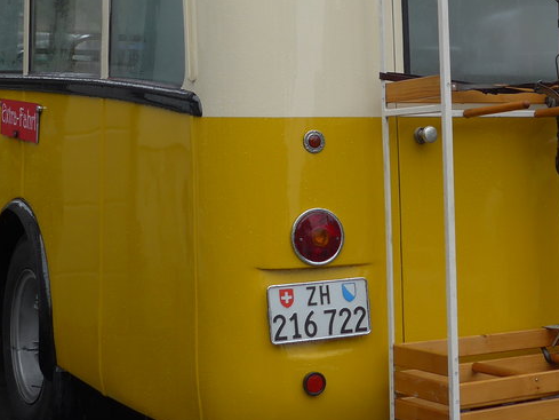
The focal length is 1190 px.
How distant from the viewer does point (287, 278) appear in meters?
3.87

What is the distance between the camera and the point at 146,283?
4.20 m

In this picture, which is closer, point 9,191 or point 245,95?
point 245,95

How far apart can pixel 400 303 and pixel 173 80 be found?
1073mm

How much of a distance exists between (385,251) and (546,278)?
71 cm

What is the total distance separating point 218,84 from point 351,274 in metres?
0.76

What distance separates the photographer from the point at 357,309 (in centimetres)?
393

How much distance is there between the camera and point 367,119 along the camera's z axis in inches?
155

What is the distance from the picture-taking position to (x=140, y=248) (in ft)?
13.9

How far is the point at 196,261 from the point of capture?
3.89 m

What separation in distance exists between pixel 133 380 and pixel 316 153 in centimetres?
112

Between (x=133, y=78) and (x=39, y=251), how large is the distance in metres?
1.09

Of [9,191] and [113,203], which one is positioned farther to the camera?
[9,191]

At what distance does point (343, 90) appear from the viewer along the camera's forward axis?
12.8ft

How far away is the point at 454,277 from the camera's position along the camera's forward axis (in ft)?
12.1

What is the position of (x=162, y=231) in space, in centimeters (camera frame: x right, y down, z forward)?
(-39, 7, 408)

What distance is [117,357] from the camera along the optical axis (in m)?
4.43

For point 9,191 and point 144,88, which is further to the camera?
point 9,191

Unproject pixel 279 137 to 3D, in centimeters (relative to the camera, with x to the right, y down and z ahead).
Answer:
(0, -23, 381)

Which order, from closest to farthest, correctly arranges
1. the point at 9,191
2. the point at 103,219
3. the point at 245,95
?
1. the point at 245,95
2. the point at 103,219
3. the point at 9,191

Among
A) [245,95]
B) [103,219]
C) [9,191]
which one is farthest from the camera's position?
[9,191]

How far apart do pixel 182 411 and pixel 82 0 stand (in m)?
1.72

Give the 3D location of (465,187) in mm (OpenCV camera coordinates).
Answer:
(642, -79, 4098)
